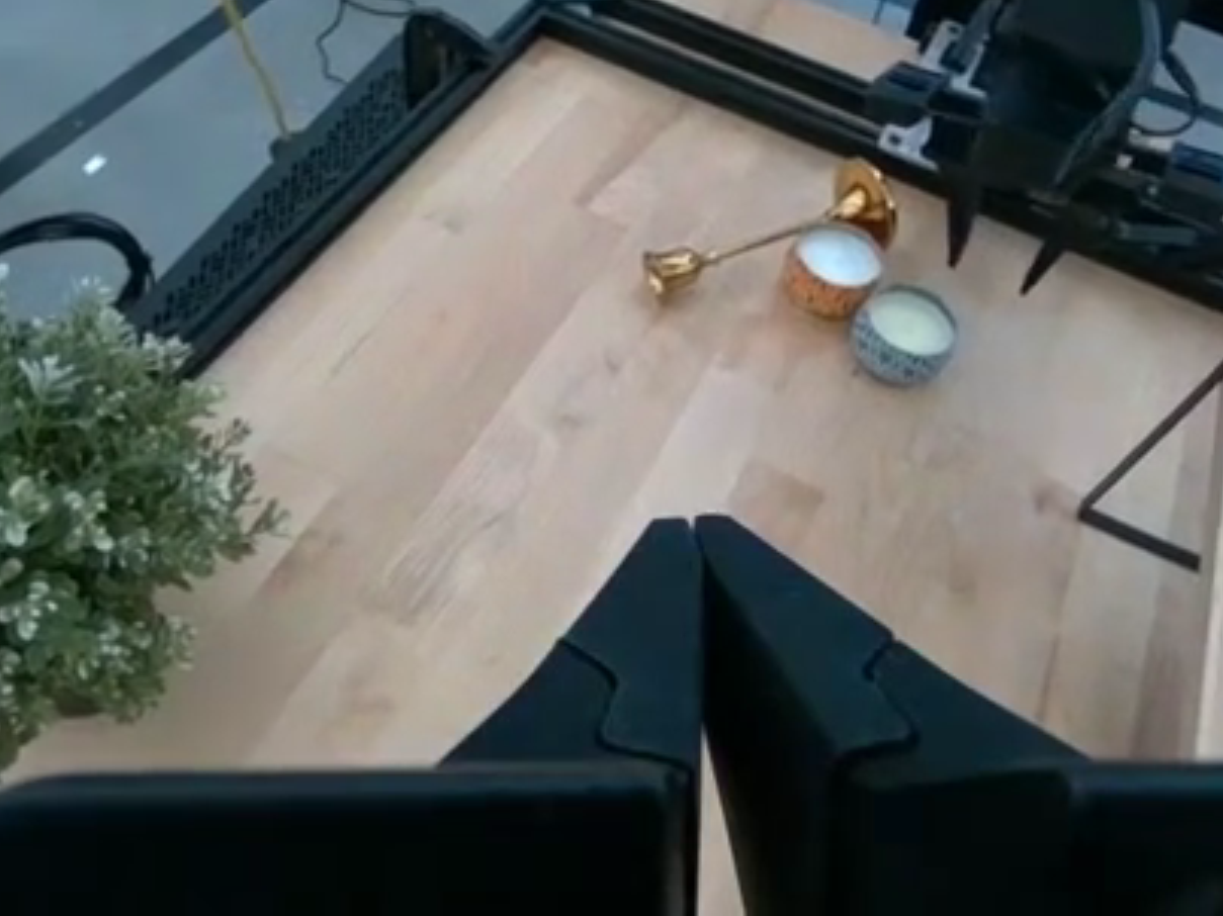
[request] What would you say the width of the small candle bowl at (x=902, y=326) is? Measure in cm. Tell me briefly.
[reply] The small candle bowl at (x=902, y=326) is roughly 5.9 centimeters across.
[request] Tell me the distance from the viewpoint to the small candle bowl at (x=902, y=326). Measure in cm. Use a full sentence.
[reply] Seen from the camera, the small candle bowl at (x=902, y=326) lies at a depth of 60.9 centimeters.
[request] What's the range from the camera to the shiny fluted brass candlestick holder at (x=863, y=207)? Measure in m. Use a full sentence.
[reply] The distance between the lens and the shiny fluted brass candlestick holder at (x=863, y=207) is 0.648 meters.
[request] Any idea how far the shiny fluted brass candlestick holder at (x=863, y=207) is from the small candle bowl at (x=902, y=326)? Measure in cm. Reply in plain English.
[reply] Straight-line distance, the shiny fluted brass candlestick holder at (x=863, y=207) to the small candle bowl at (x=902, y=326): 9.1 centimeters.
